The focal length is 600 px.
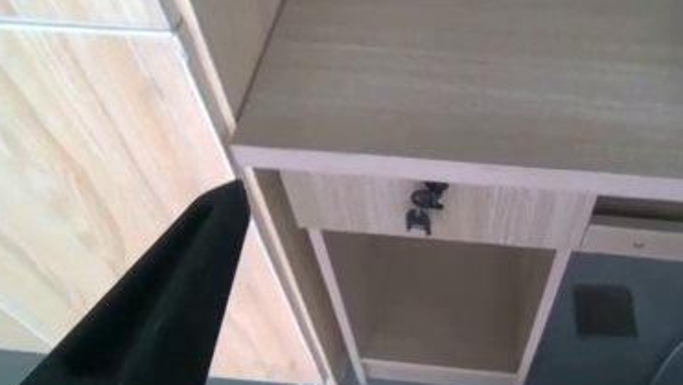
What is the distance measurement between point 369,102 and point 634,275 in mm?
832

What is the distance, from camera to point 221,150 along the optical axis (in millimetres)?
518

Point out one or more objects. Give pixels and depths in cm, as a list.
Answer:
- drawer latch (424, 203): 50.8 cm

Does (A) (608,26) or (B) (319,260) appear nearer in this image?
(A) (608,26)

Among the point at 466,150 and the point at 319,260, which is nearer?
the point at 466,150

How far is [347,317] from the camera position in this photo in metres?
0.819

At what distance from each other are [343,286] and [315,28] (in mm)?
330

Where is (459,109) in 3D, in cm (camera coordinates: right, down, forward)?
(9.6, -6.7, 50.1)

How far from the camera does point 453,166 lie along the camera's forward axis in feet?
1.541

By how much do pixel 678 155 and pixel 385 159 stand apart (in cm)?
22.7

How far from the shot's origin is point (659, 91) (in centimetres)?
49.2

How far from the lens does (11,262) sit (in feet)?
2.522

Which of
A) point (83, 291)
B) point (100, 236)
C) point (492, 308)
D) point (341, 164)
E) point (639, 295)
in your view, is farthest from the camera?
point (639, 295)

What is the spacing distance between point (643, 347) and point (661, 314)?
0.079 m

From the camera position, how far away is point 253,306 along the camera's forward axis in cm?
76.2

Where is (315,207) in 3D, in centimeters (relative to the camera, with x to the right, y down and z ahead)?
(-2.3, 1.5, 57.7)

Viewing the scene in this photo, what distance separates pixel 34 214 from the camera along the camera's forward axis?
0.663 metres

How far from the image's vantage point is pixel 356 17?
1.914 ft
